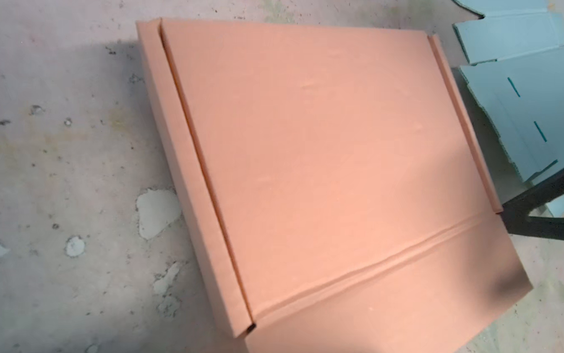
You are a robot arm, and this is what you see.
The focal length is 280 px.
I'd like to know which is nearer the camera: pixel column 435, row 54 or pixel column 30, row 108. pixel column 30, row 108
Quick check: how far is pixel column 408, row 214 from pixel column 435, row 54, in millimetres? 97
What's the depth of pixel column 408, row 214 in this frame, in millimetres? 121
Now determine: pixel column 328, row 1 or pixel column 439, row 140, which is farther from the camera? pixel column 328, row 1
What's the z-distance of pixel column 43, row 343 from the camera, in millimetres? 95
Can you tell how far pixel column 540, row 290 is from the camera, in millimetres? 212
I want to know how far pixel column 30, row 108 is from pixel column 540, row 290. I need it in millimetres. 342
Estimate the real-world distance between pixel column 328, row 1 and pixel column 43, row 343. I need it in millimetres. 236
